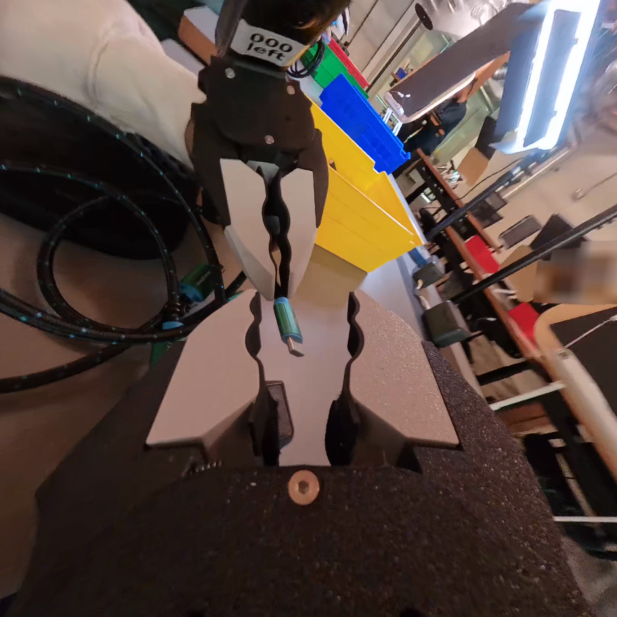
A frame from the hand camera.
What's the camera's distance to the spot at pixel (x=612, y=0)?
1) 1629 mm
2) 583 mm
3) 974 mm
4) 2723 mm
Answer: 4
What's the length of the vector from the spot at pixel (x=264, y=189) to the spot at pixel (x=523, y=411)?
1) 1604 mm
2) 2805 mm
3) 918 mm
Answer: 2
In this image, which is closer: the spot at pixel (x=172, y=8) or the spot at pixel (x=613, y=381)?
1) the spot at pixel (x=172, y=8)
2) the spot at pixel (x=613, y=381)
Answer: 2
